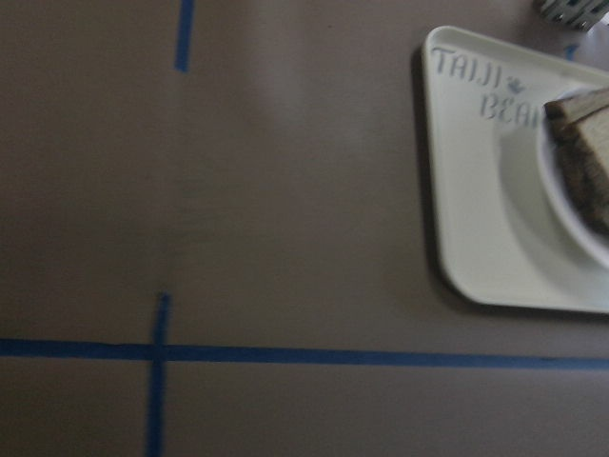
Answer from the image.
1. In this image, is pixel (9, 69) over 5 inches away from the camera? Reply YES or NO.
YES
2. Give me the range from the camera to pixel (12, 371).
Approximately 9.6 inches.
3. Depth estimate for pixel (110, 306), please.
Roughly 10.6 inches from the viewpoint.
